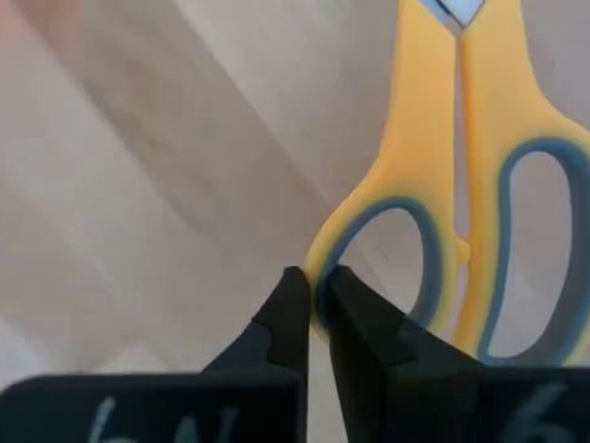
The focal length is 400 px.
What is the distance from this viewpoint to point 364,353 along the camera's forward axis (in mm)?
71

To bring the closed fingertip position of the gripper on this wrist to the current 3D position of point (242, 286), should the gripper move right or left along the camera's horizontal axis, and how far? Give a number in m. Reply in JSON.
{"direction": "left", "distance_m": 0.028}

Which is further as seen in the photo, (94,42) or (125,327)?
(125,327)

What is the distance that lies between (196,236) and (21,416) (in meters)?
0.127

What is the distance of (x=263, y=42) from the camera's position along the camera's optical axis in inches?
5.74

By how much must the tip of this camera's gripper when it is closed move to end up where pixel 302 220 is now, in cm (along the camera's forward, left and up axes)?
(4.9, 0.3, 1.9)

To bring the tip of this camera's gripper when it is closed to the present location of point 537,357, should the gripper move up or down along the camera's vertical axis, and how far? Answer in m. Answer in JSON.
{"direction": "down", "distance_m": 0.023}

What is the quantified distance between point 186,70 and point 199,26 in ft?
0.054

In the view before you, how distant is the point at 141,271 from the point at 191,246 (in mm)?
24

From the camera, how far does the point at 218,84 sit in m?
0.149

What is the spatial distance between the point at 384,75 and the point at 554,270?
102mm

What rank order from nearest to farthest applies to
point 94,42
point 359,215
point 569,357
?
point 359,215, point 569,357, point 94,42

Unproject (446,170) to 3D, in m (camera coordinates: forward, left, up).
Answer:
(0.093, -0.035, 0.012)

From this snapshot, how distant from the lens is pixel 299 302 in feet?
0.271

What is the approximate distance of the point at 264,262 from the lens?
0.162 metres

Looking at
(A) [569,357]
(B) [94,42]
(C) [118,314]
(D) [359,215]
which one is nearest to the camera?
(D) [359,215]

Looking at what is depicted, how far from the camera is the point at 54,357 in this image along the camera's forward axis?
17.1 centimetres

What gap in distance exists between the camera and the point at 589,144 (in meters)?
0.102

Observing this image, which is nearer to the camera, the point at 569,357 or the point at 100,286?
the point at 569,357

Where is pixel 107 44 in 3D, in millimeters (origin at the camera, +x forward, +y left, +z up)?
(146, 71, 66)

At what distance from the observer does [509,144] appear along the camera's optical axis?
9.6 centimetres

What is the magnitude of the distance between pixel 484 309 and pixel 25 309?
17.8 centimetres

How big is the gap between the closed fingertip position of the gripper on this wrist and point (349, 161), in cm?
6.2

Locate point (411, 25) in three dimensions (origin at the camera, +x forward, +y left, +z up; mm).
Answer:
(86, -25, 42)

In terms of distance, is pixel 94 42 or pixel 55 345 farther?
pixel 55 345

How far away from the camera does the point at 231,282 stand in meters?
0.163
